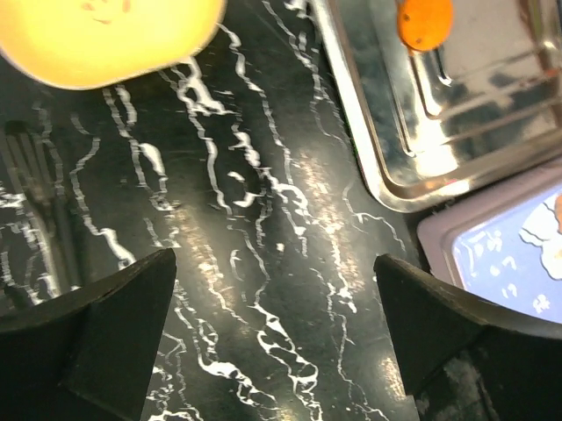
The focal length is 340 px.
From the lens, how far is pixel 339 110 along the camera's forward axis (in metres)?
0.27

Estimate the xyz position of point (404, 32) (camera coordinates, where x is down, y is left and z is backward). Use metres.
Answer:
(-0.136, -0.092, -0.256)

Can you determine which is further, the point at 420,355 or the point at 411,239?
the point at 411,239

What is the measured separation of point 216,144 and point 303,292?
14.3cm

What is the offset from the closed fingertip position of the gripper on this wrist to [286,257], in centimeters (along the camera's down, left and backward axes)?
(1.7, -0.6, -13.7)

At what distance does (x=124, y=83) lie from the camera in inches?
9.71

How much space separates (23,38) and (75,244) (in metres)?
0.14

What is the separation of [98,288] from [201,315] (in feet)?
0.67

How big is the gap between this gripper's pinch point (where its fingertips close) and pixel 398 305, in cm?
5.3

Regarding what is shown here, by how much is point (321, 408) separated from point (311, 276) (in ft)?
0.44

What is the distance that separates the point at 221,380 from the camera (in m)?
0.30

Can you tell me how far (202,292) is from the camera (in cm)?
28.4

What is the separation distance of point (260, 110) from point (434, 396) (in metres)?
0.22

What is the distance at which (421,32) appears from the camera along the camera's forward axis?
10.08 inches

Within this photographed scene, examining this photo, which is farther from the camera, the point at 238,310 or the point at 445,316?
the point at 238,310

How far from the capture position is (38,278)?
266 mm

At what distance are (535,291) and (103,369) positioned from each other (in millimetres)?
299

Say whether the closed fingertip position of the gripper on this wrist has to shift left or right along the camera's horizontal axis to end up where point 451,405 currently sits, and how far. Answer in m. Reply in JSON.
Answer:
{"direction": "right", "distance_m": 0.045}

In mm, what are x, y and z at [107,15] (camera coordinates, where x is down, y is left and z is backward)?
(-138, 121, -234)

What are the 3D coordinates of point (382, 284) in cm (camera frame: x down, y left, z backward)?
(3.0, -4.2, -14.3)

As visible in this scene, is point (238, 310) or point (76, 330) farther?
point (238, 310)

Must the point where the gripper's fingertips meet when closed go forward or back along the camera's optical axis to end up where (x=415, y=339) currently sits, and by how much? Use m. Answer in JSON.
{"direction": "back", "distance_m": 0.041}

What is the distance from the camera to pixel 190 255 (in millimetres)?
277

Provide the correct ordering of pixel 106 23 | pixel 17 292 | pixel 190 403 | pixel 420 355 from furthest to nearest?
pixel 190 403
pixel 17 292
pixel 106 23
pixel 420 355

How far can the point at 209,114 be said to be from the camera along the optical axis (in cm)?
25.8

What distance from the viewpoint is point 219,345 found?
11.64 inches

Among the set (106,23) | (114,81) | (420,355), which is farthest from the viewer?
(106,23)
